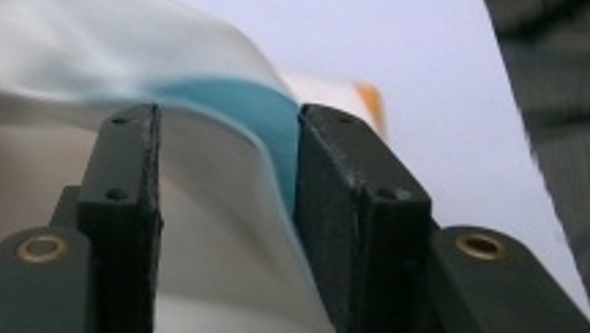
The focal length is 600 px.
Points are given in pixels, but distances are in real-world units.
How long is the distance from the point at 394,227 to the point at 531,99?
1308mm

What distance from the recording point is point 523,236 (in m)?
0.20

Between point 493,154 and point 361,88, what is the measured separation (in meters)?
0.06

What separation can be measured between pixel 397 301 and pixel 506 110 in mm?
170

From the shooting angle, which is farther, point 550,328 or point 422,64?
point 422,64

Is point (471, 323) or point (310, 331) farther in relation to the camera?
point (310, 331)

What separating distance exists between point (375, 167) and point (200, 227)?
0.388ft

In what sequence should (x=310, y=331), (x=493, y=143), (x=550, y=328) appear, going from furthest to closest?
1. (x=493, y=143)
2. (x=310, y=331)
3. (x=550, y=328)

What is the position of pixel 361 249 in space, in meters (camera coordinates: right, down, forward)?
(0.009, 0.011, 0.083)

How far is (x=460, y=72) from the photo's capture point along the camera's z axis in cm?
25.3

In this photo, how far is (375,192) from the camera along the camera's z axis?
8.2cm

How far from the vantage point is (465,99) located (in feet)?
0.80

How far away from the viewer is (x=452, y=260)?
2.95 inches

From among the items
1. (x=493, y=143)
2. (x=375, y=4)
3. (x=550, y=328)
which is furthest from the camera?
(x=375, y=4)

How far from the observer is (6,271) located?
0.06 metres

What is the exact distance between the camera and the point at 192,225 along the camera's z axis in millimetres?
198

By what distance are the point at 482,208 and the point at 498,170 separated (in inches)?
0.73

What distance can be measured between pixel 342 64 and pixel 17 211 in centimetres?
14.5

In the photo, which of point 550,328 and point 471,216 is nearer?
point 550,328

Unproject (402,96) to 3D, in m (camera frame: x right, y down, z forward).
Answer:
(0.041, -0.028, 0.244)

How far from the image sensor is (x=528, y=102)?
1294 mm

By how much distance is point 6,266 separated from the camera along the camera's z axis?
0.210 feet

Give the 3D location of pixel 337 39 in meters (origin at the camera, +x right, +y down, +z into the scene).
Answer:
(0.018, -0.057, 0.270)
